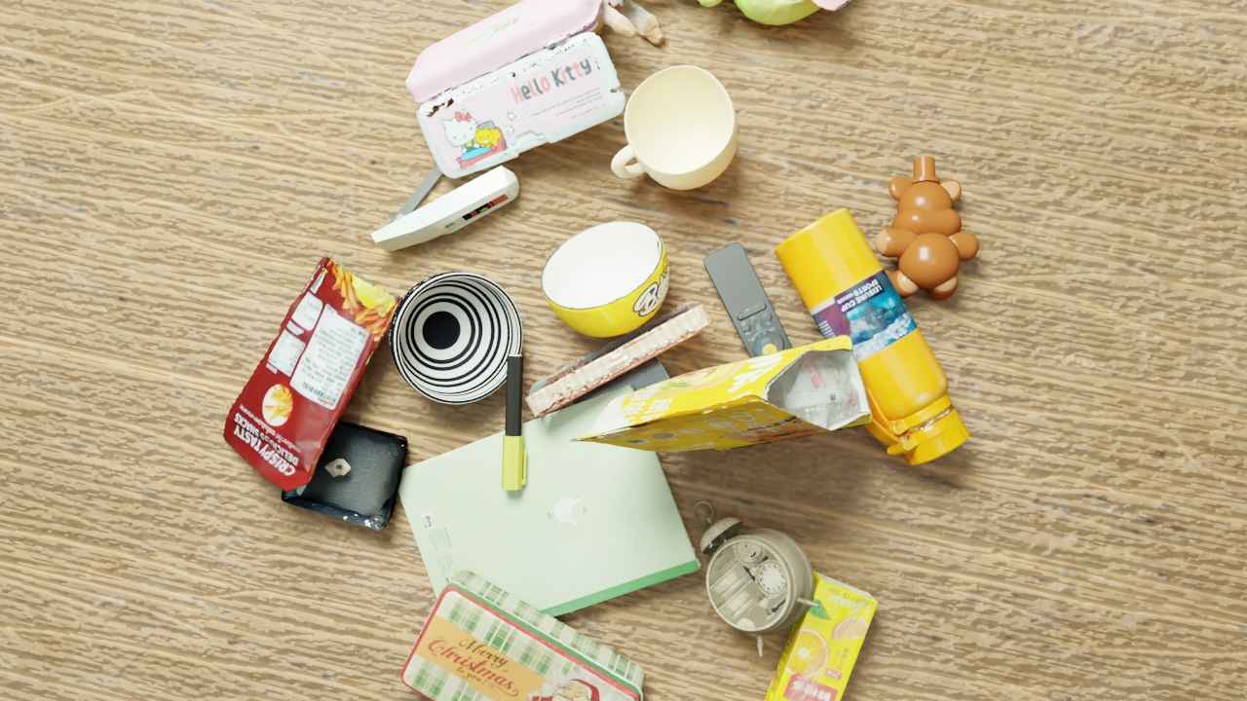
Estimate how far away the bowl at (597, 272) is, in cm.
81.8
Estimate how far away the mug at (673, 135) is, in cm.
81.5
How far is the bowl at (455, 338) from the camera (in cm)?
83.0
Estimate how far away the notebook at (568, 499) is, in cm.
83.6
